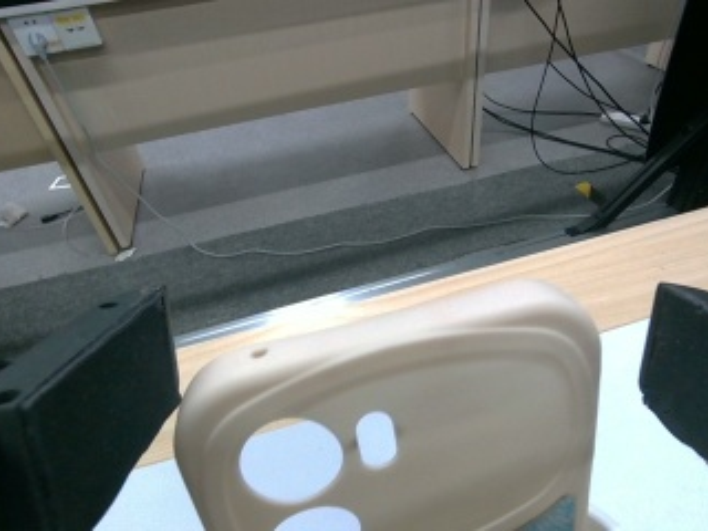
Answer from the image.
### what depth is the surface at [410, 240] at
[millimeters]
1462mm.

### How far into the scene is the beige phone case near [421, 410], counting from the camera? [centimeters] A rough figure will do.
9cm.

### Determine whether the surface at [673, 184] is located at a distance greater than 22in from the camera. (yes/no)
Yes.

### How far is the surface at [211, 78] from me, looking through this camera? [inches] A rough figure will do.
53in.

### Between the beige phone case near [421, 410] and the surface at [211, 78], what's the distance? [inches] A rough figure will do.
57in.

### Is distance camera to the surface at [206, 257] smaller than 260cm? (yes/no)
Yes.

